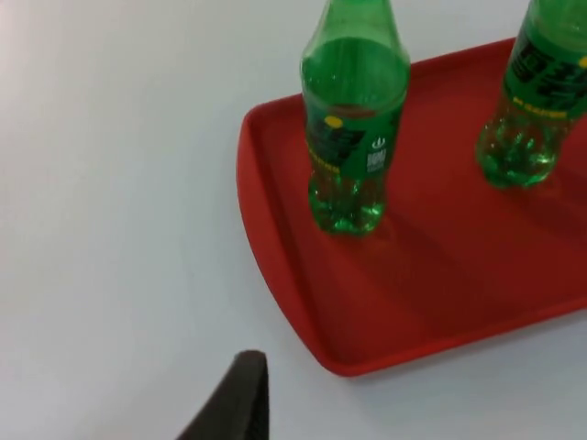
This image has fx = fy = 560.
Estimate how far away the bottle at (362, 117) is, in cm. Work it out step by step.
Actual size ≈ 5.3 cm
Edge pixels: (306, 117), (399, 117)
Size in pixels = 399 − 306 = 93 px
Depth = focal length × actual size ÷ size in pixels = 560 × 5.3 ÷ 93 = 31.9 cm
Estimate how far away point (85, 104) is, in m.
0.53
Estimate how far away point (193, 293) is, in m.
0.43
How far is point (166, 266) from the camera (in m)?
0.44
